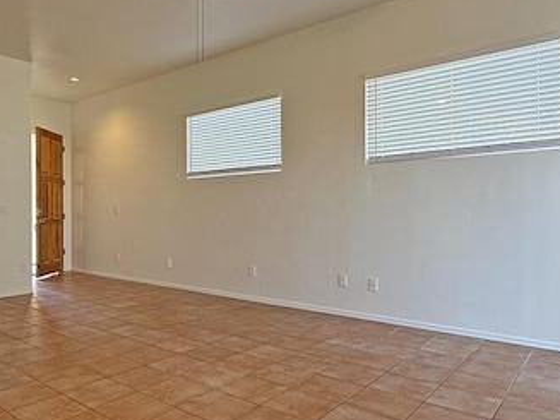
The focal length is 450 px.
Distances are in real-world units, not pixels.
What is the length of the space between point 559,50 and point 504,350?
2263 millimetres

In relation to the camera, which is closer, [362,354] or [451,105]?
[362,354]

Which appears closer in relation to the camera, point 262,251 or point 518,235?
point 518,235

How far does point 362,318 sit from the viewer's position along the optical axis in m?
4.60

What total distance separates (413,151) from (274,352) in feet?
7.26

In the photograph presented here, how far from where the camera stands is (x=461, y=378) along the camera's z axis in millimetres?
3089

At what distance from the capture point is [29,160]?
5.35m

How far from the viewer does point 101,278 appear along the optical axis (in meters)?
6.77

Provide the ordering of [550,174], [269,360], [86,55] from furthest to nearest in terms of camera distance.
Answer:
[86,55] → [550,174] → [269,360]

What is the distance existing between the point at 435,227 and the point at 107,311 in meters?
3.32

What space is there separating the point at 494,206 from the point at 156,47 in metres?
3.85

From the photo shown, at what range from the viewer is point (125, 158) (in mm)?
6786

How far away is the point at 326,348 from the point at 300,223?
1.71 metres

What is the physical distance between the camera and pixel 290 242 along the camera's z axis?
5087 millimetres

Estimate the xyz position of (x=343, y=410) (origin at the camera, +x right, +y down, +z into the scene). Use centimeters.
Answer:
(31, 107, 247)

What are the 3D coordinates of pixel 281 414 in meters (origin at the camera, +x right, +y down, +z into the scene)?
(-0.01, 1.07, 2.37)

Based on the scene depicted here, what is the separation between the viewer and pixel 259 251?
17.5ft

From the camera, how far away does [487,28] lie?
4.06m

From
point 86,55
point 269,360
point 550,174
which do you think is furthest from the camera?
point 86,55

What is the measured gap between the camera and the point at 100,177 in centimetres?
715

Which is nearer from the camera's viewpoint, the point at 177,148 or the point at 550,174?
the point at 550,174

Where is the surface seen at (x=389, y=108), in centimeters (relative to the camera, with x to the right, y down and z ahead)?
(96, -93, 450)

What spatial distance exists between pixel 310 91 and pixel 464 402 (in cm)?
331
